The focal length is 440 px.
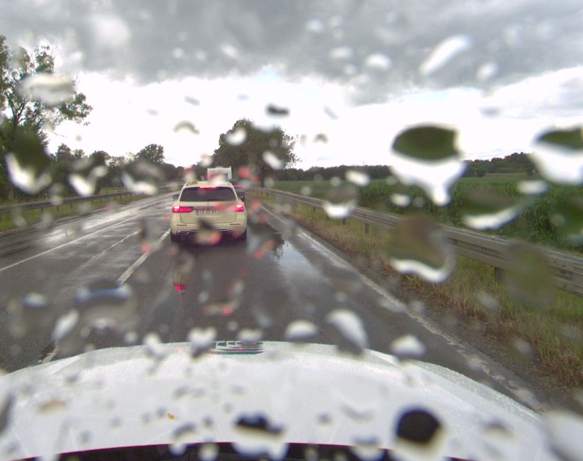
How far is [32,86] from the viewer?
2310cm

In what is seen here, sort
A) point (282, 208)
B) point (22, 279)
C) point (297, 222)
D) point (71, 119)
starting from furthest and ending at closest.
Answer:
1. point (71, 119)
2. point (282, 208)
3. point (297, 222)
4. point (22, 279)

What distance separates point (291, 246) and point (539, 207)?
1041cm

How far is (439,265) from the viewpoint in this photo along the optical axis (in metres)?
7.01

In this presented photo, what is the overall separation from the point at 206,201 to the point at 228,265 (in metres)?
1.44

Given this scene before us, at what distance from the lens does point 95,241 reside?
35.5ft

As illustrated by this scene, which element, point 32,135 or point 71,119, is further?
point 71,119

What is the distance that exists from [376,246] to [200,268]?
3.66 m

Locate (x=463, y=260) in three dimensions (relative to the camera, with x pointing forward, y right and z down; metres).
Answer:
(7.77, 2.68, 0.44)

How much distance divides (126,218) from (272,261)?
11242mm

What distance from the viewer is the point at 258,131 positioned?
69.6m

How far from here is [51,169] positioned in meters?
53.0

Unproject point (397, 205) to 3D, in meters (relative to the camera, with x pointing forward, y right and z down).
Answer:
(28.60, 6.30, -1.66)

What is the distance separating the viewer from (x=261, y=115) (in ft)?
219

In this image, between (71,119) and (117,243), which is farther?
(71,119)

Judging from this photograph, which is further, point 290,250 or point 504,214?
point 504,214

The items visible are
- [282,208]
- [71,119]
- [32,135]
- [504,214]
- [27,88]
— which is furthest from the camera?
[71,119]

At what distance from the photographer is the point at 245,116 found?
65854 mm

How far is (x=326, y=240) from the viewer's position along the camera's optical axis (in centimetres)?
1074

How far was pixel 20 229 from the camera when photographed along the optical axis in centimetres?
1493

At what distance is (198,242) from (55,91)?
64.5 feet

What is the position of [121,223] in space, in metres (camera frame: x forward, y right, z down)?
(15.51, -6.31, -0.23)

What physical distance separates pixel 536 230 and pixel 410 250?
1035cm
